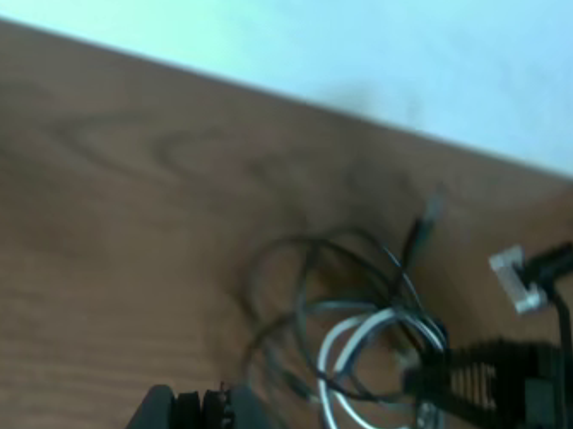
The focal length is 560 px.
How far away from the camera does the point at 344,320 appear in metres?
0.57

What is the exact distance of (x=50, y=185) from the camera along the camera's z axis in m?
0.43

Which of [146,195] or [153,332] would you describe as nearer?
[153,332]

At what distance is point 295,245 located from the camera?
571mm

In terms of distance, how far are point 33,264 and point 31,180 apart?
2.76 inches

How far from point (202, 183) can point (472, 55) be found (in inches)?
13.27

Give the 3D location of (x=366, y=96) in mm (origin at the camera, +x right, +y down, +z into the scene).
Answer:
(91, -139, 681)

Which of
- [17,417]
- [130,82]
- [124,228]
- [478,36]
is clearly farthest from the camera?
[478,36]

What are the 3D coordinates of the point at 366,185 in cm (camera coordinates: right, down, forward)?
(9.1, -3.4, 67.9)

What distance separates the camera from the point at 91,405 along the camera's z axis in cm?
38.4

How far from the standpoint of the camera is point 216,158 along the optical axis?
0.55m

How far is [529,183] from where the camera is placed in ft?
3.06

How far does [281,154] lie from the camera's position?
60.9 cm

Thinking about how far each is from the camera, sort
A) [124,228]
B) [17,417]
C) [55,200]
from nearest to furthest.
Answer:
[17,417] < [55,200] < [124,228]

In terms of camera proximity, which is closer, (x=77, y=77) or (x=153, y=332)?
(x=153, y=332)

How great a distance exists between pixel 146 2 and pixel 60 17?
7.8cm

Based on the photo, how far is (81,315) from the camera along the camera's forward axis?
1.325ft

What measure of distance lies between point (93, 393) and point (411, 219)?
449 millimetres

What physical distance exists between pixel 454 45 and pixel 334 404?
0.39 meters

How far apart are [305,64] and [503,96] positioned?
28.6 centimetres

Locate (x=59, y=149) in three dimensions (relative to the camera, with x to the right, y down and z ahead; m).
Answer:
(-0.191, -0.055, 0.444)

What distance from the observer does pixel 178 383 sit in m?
0.43
